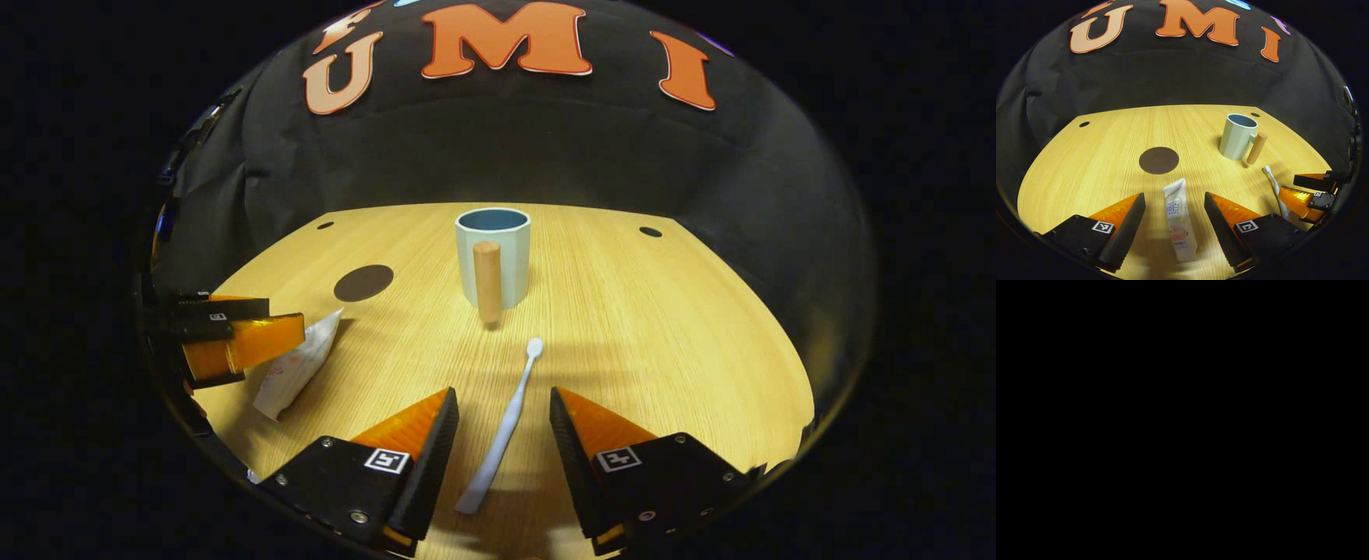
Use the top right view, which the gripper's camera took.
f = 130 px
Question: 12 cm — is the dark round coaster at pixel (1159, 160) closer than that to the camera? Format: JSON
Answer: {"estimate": false}

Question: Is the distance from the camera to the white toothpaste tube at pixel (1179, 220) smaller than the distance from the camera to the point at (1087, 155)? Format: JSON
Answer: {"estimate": true}

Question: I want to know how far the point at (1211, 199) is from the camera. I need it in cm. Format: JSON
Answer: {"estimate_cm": 11.6}

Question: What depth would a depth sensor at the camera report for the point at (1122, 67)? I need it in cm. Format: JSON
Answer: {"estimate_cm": 40.6}

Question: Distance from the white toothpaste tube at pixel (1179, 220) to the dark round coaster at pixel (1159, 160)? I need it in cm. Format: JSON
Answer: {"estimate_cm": 14.0}

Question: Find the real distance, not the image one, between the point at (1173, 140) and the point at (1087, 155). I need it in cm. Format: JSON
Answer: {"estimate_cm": 22.4}

